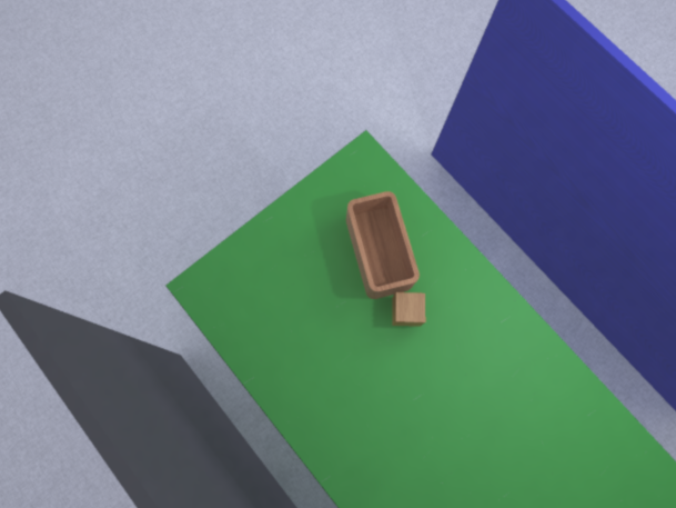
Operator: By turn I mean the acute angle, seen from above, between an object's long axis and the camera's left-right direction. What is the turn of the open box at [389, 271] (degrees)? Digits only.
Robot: 75
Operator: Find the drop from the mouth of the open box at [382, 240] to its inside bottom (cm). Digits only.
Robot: 7.0
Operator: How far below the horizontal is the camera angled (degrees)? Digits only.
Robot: 75
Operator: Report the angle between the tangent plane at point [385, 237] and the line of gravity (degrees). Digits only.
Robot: 90
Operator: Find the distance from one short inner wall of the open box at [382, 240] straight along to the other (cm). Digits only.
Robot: 16.5
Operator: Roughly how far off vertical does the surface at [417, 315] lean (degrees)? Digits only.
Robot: 90
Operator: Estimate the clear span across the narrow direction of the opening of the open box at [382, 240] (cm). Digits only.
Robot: 7.7
